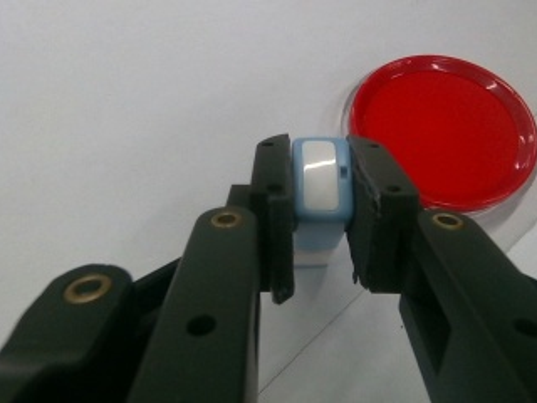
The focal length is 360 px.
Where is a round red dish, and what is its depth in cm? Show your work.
Location: (443, 128)
Edges: (387, 64), (515, 193)
Span in pixels = √((515 - 387)² + (193 - 64)²) = 182 px
Real span ≈ 7.4 cm
Depth = focal length × real span / span in pixels = 360 × 7.4 / 182 = 14.6 cm
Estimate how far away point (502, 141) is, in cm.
14.5
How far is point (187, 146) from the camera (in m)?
0.16
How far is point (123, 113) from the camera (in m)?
0.17
